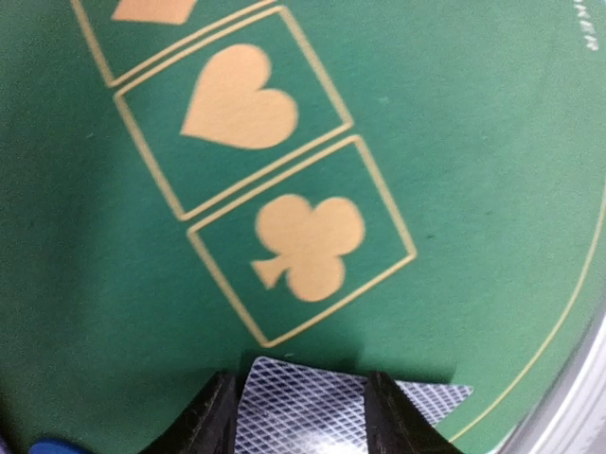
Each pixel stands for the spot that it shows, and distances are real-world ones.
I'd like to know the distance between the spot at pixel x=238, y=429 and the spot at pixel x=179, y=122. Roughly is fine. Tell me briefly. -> Estimated: 98 mm.
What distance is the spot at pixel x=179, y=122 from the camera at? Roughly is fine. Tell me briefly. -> The depth is 81 mm.
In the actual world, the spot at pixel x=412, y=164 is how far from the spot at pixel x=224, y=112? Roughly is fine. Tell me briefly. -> The distance is about 57 mm.
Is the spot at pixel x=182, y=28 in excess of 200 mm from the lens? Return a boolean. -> false
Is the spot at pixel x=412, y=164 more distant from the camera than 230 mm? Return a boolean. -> false
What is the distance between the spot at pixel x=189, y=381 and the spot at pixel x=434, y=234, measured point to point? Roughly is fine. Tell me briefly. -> Just about 92 mm.
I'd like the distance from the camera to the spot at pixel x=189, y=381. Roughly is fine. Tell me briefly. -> About 92 mm from the camera.
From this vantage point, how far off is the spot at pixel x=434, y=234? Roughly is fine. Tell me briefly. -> 98 mm.
